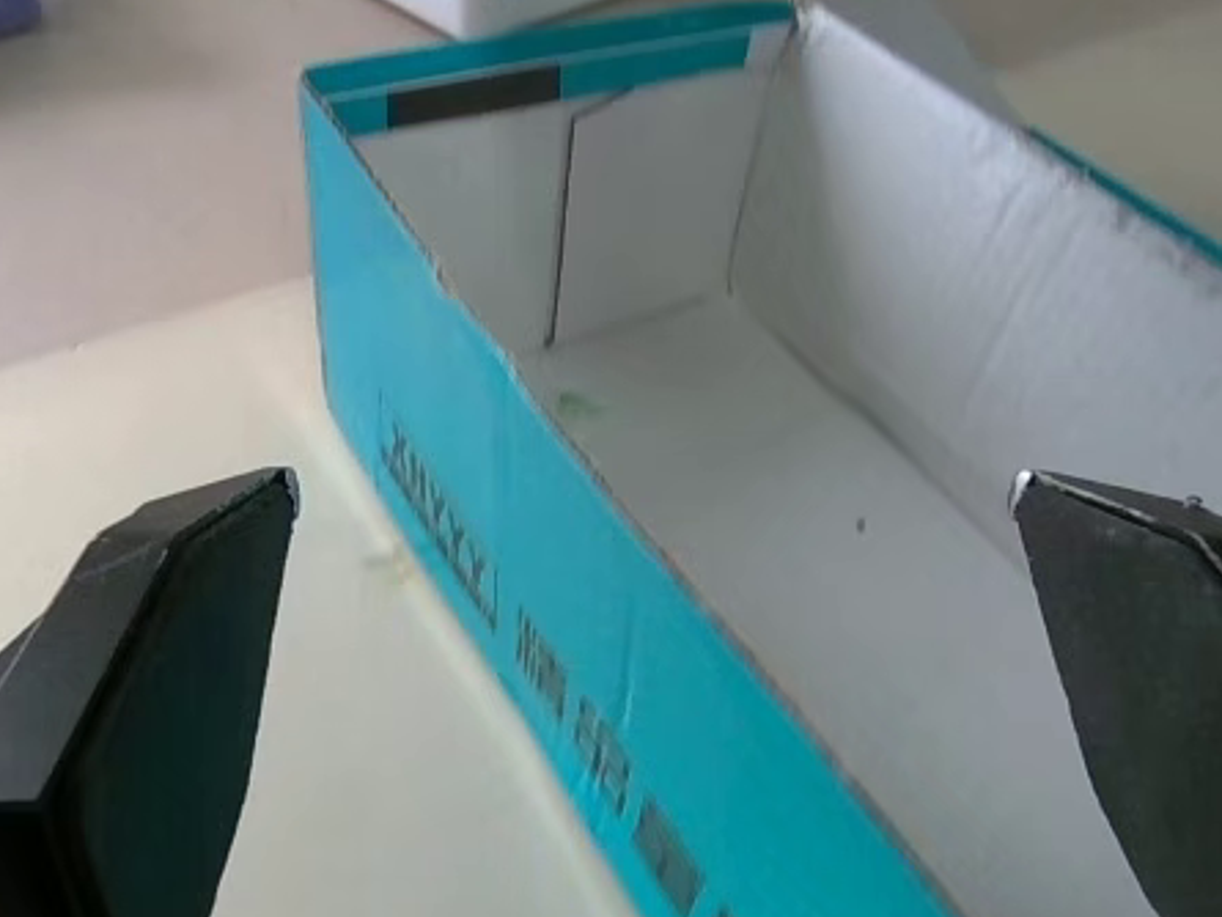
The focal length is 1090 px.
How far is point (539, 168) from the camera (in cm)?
25.8
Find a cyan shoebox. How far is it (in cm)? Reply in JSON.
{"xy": [712, 317], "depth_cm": 32.1}
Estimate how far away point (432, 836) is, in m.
0.20
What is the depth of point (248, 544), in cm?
9.2
